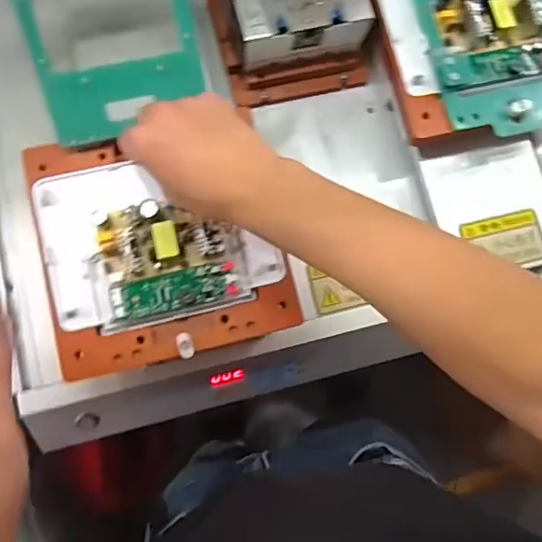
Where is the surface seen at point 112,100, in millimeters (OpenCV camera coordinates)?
(-128, -138, 431)

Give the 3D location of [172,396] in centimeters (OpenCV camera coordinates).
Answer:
(-9.5, 12.0, 52.2)

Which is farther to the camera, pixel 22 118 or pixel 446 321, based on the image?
pixel 22 118

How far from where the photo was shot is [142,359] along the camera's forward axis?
44.1 centimetres

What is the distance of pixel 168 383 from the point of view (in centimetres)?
51.8

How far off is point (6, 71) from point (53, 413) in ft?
1.104

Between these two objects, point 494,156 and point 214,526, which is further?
point 494,156

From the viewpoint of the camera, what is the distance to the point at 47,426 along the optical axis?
0.483 meters

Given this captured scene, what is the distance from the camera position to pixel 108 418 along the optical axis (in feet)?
1.655

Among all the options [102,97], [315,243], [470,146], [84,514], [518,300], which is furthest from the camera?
[84,514]

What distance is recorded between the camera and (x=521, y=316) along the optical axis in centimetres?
29.6

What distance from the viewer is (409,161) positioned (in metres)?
0.535

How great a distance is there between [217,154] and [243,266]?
126 mm

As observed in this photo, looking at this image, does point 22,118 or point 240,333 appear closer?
point 240,333

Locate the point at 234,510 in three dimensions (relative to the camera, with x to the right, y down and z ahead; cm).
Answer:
(-3.1, 20.4, 46.5)

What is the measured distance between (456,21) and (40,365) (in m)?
0.488

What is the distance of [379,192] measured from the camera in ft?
1.737

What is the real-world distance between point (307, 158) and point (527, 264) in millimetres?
238

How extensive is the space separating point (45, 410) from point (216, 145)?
29.0 centimetres

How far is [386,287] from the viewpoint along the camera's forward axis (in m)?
0.342

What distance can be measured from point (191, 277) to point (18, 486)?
196 mm

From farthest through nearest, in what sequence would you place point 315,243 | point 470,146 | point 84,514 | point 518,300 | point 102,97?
point 84,514 → point 470,146 → point 102,97 → point 315,243 → point 518,300

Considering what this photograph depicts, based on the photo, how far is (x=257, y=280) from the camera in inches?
17.84
